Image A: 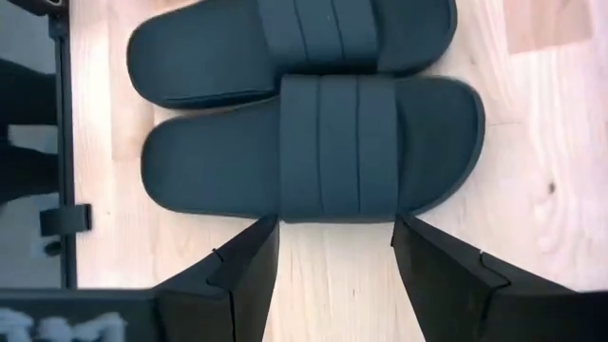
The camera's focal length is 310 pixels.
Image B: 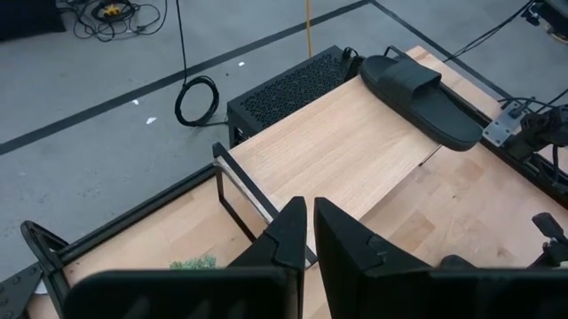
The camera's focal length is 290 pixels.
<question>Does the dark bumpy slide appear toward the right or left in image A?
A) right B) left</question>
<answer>B)</answer>
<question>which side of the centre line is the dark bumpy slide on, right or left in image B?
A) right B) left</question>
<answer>A)</answer>
